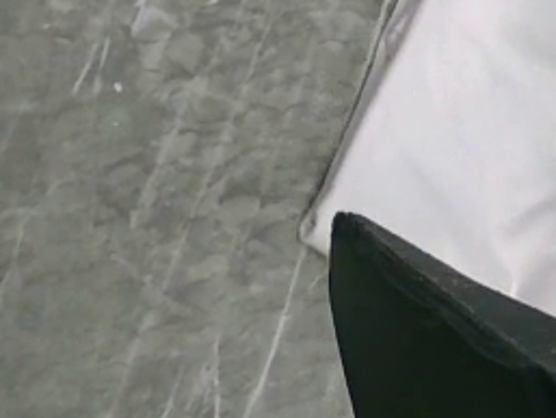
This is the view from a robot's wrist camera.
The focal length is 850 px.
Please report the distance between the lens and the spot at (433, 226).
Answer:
about 49.6 centimetres
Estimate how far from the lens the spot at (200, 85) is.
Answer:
about 38.5 centimetres
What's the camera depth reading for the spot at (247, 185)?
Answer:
about 41.1 centimetres
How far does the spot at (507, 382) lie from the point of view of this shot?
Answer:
about 8.8 centimetres
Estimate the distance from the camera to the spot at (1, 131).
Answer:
about 31.1 centimetres
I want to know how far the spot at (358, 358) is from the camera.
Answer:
about 13.8 centimetres
